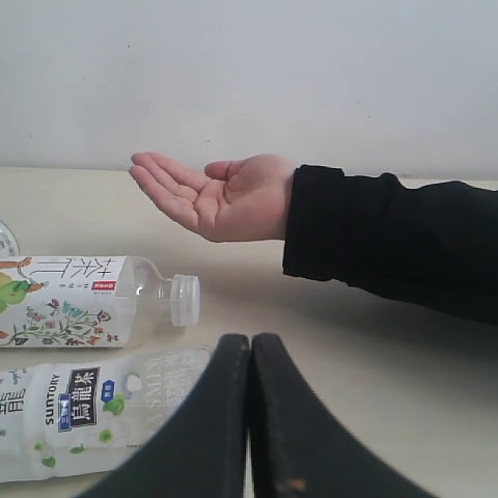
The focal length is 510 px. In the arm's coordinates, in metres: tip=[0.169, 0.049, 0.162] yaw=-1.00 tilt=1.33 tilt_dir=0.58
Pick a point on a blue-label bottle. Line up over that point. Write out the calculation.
Blue-label bottle: pixel (20, 419)
Where the gripper would land: below the picture
Gap right in the picture: about -0.125 m
Gap up in the picture: about 0.091 m
Picture right, in the arm's axes = (cos(yaw), sin(yaw)) = (cos(-1.00), sin(-1.00)) = (0.540, -0.841)
Picture up, in the arm's axes = (-sin(yaw), cos(yaw)) = (0.841, 0.540)
Move = gap right * picture right + gap up * picture up = -0.125 * (0.540, -0.841) + 0.091 * (0.841, 0.540) = (0.009, 0.154) m
Goal = tip + move = (0.169, 0.049) + (0.009, 0.154) = (0.178, 0.203) m
Length of the move = sqrt(0.009^2 + 0.154^2) = 0.154 m
Lined up before the move (within 0.02 m)? 0.154 >= 0.02, so no
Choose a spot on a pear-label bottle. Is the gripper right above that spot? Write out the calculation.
Pear-label bottle: pixel (52, 301)
Where the gripper would land: below the picture
Gap right in the picture: about -0.144 m
Gap up in the picture: about 0.198 m
Picture right, in the arm's axes = (cos(yaw), sin(yaw)) = (cos(-1.00), sin(-1.00)) = (0.540, -0.841)
Picture up, in the arm's axes = (-sin(yaw), cos(yaw)) = (0.841, 0.540)
Move = gap right * picture right + gap up * picture up = -0.144 * (0.540, -0.841) + 0.198 * (0.841, 0.540) = (0.089, 0.228) m
Goal = tip + move = (0.169, 0.049) + (0.089, 0.228) = (0.258, 0.277) m
Length of the move = sqrt(0.089^2 + 0.228^2) = 0.245 m
Lined up (within 0.02 m)? 0.245 >= 0.02, so no
